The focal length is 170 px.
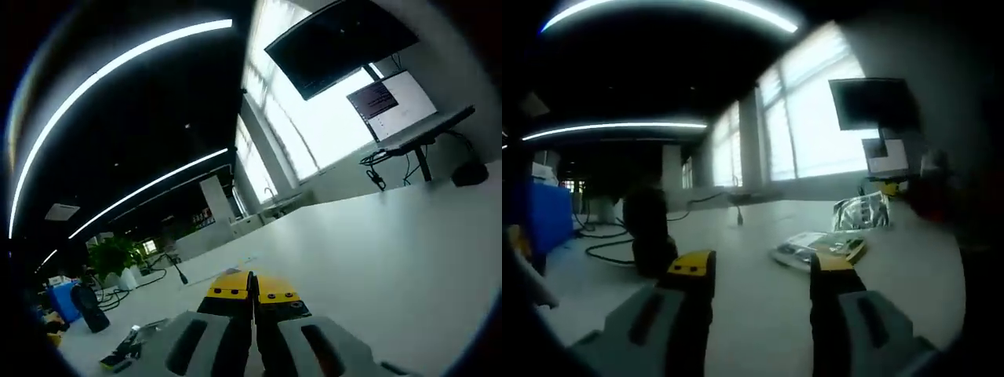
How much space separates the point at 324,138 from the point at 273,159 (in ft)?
3.525

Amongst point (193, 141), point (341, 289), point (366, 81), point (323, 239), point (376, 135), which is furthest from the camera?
point (193, 141)

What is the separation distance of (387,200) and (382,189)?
184 mm

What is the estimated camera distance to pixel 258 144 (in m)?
2.649

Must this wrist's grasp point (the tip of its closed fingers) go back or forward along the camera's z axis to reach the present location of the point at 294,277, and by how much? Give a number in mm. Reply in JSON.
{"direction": "forward", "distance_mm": 128}

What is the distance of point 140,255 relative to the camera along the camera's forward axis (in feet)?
2.384

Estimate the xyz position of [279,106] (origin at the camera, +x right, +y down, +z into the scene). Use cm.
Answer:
(21.5, -102.8, 175.4)

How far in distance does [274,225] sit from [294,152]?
132.1 centimetres

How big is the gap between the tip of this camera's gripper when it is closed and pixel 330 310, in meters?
0.099

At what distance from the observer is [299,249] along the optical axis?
0.379 m

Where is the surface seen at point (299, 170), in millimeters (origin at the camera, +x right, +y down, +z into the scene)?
(493, -291, 2027)

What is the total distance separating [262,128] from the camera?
87.92 inches

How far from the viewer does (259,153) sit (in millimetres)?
2771

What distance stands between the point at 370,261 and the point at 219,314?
0.217 meters

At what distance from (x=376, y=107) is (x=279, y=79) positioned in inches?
54.42

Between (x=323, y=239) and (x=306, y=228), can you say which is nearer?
(x=323, y=239)

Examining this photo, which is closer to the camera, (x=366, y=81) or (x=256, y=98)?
(x=366, y=81)

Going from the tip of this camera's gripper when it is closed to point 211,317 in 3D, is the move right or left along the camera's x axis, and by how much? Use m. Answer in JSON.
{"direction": "left", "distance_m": 0.032}

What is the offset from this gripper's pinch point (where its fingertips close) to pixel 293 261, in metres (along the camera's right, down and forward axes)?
(0.059, 0.087, 0.198)

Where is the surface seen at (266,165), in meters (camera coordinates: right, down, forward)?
(0.096, -0.476, 2.728)

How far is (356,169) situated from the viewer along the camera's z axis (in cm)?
114.5

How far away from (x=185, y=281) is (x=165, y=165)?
12.034 ft

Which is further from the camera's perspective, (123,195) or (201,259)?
(123,195)

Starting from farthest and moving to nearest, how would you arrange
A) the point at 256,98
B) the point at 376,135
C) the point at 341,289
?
the point at 256,98, the point at 376,135, the point at 341,289

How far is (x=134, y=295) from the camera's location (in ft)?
1.500

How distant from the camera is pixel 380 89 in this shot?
415 millimetres

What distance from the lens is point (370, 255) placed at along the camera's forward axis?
0.659 ft
